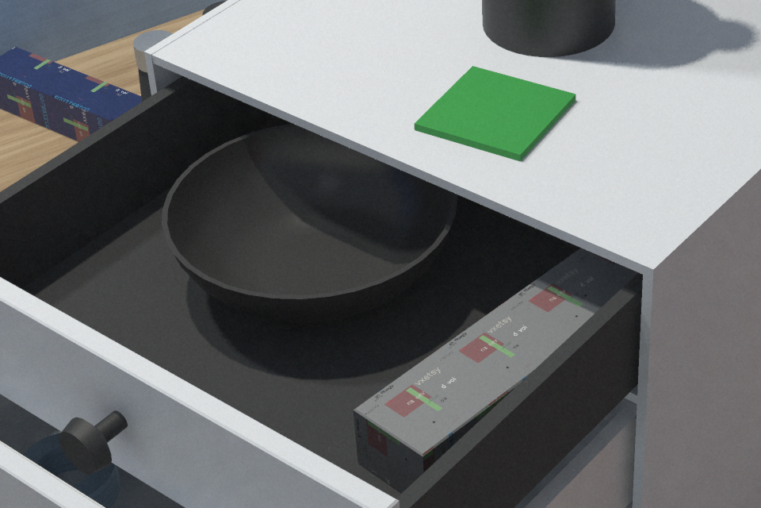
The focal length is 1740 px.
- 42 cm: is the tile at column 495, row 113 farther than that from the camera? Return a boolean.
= True
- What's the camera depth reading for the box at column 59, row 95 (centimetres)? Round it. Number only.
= 153
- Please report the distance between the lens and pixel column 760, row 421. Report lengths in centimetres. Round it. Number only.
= 102
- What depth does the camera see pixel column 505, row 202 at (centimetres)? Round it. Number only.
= 87
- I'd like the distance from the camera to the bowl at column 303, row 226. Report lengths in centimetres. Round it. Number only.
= 99
